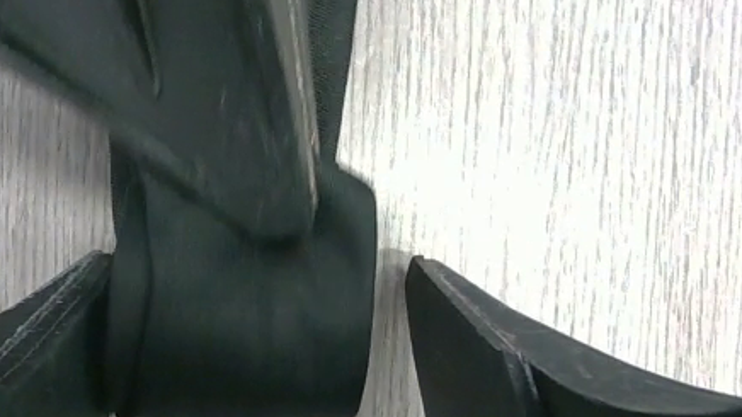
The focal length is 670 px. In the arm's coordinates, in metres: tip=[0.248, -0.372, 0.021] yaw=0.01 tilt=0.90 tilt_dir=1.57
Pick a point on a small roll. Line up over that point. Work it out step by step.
Small roll: at (247, 332)
Going straight down, the gripper lands at: (267, 272)
Gap right in the picture: about -0.004 m
Gap up in the picture: about -0.011 m
Picture right, in the arm's axes = (cos(yaw), sin(yaw)) = (cos(0.01), sin(0.01)) = (1.000, 0.010)
Picture up, in the arm's axes = (-sin(yaw), cos(yaw)) = (-0.010, 1.000)
Move = gap right * picture right + gap up * picture up = -0.004 * (1.000, 0.010) + (-0.011) * (-0.010, 1.000) = (-0.004, -0.011) m
New position = tip + move = (0.248, -0.372) + (-0.004, -0.011) = (0.244, -0.383) m
Distance to move = sqrt((-0.004)^2 + (-0.011)^2) = 0.012 m
Lined up already (within 0.02 m)? 0.012 < 0.02, so yes
